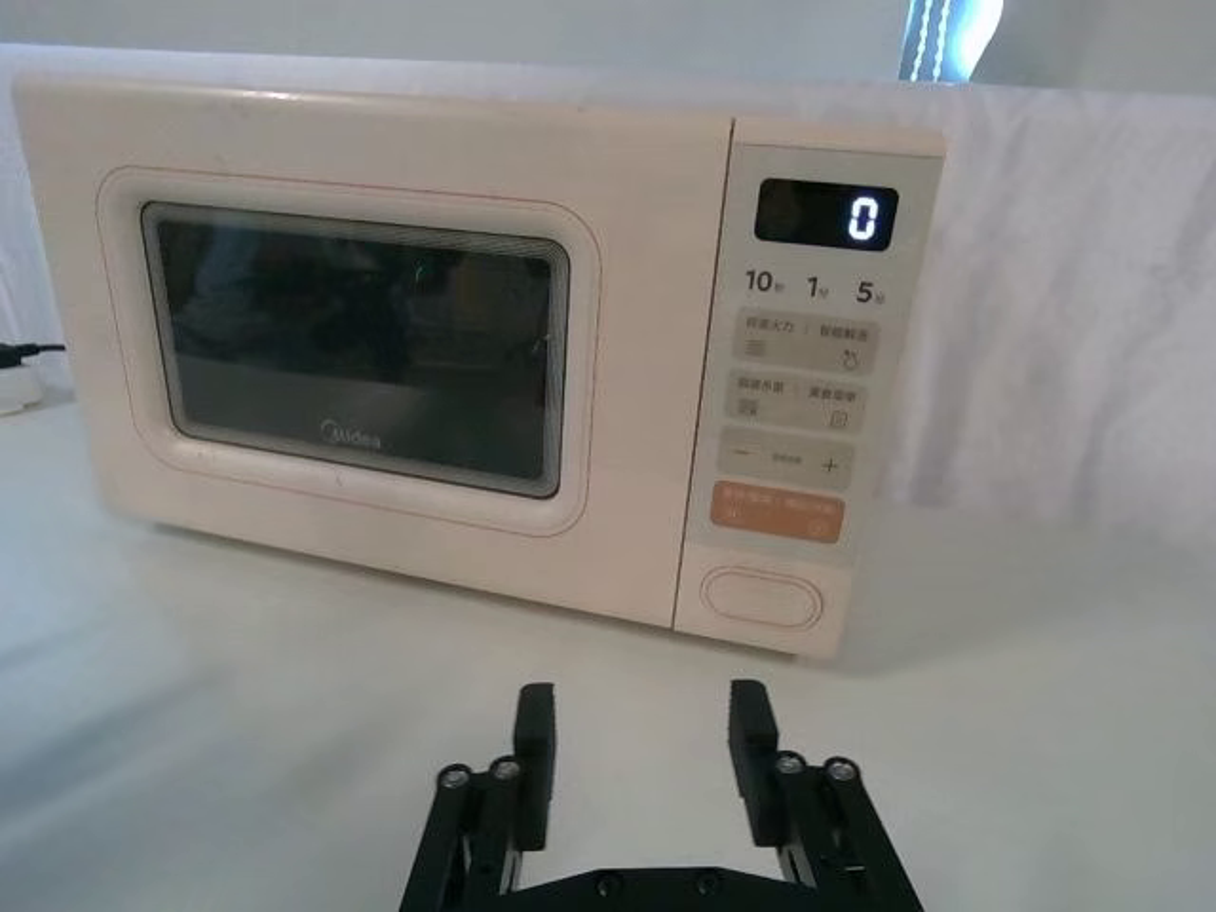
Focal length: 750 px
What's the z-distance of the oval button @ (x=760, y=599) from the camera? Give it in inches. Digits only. 14.2
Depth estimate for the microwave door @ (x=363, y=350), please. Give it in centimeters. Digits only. 37.2
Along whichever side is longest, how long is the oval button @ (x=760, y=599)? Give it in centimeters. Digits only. 5.8
